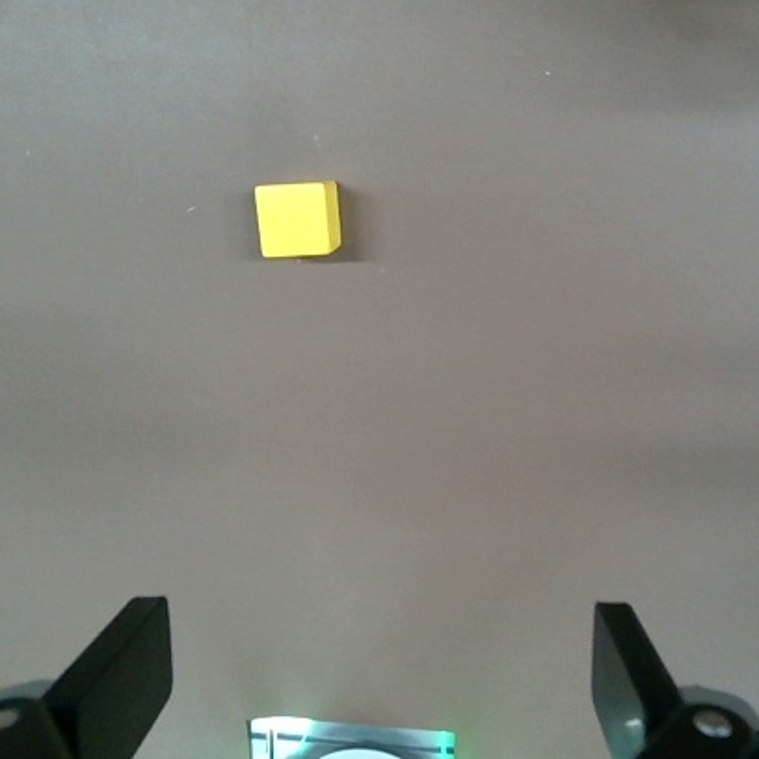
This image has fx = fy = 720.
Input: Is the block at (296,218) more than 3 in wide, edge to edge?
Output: nope
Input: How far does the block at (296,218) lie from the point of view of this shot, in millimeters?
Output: Around 504 mm.
